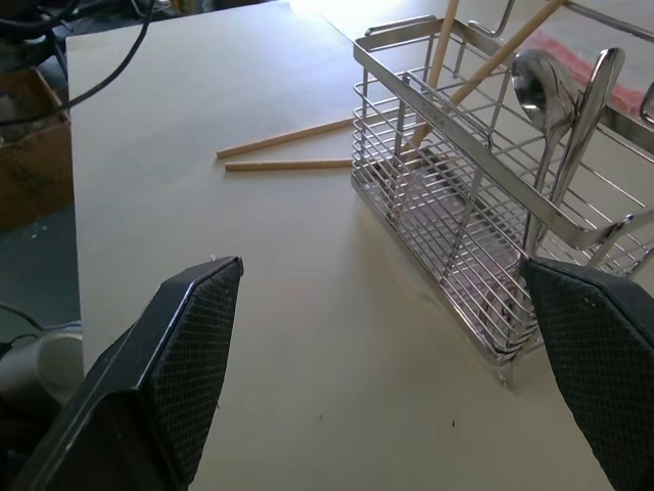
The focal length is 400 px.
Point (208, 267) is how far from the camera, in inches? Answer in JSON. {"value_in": 3.5}
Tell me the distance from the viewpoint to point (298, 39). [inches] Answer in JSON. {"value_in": 23.8}
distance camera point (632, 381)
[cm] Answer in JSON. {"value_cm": 6.4}
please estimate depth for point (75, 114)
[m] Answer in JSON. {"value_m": 0.469}
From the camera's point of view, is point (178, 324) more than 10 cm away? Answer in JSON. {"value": false}
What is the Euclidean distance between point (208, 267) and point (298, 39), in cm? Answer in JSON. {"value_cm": 60.4}
